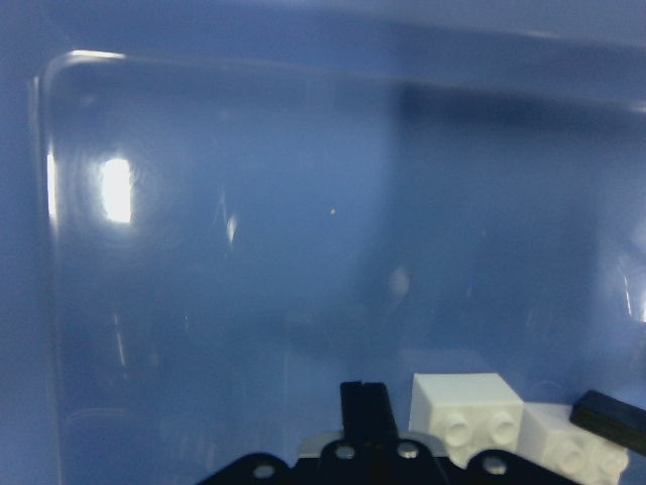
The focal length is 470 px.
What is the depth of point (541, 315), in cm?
17.0
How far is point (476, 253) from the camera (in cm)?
16.1
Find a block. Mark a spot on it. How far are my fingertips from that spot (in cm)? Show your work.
Where the fingertips would meet: at (362, 412), depth ≈ 16.0 cm
Block: at (471, 411), depth ≈ 15.2 cm
Forward = object depth - fingertip depth = 15.2 - 16.0 = -0.8 cm
Right of the fingertips ≈ 3.5 cm
Down from the fingertips ≈ -0.3 cm
Distance = sqrt(forward^2 + right^2 + down^2) = sqrt((-0.8)^2 + 3.5^2 + (-0.3)^2) = 3.6 cm
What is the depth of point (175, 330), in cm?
15.3
